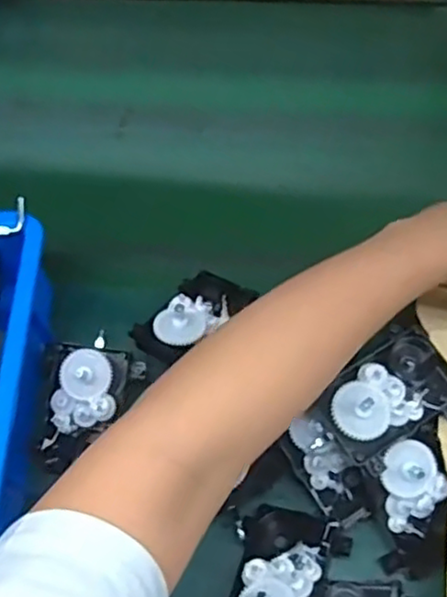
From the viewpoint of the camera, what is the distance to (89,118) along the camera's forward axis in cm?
76.9

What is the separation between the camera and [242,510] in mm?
502

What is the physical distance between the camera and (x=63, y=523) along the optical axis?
282 mm

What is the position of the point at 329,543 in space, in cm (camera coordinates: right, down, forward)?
(7.6, 17.7, 47.2)

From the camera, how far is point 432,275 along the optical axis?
452 millimetres

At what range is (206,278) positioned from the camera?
0.60 m

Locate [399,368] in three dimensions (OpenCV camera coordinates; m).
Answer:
(0.131, 0.053, 0.495)

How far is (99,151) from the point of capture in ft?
2.48

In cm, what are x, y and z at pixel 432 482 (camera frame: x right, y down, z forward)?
(15.0, 13.2, 47.0)

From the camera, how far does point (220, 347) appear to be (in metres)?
0.35

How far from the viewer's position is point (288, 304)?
1.257 ft

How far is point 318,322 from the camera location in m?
0.38
